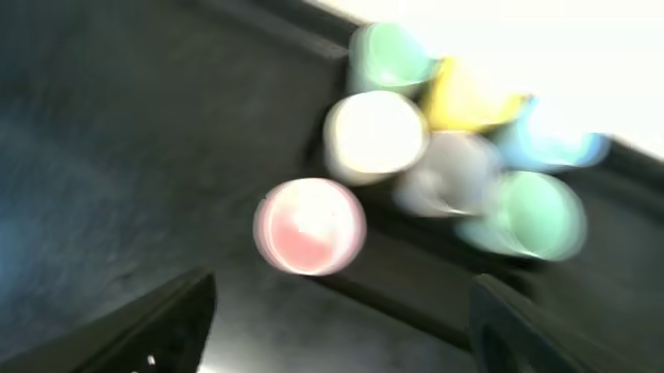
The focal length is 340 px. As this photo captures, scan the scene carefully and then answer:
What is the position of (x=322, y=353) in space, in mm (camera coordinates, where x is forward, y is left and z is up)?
(326, 4, -162)

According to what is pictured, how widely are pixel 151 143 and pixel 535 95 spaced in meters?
0.410

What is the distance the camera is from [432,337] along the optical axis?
0.345m

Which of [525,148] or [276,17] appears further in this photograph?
[276,17]

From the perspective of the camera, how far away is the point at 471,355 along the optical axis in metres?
0.345

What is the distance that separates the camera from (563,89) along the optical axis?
354mm

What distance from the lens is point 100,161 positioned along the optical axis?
344 mm

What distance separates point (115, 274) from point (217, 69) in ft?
0.803

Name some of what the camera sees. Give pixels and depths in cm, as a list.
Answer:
- pink cup (309, 225): 28.2 cm

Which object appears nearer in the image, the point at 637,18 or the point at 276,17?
the point at 637,18

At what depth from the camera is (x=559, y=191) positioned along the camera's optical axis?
1.050 feet

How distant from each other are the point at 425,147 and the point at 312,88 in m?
0.161

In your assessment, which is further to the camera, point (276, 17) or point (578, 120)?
point (276, 17)

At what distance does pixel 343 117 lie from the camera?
0.303 metres

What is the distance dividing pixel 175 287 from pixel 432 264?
0.327 meters

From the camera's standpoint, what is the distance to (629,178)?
428 mm

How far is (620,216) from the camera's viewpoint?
420 mm

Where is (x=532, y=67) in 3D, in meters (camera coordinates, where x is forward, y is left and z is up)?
(0.342, -0.212, 0.123)
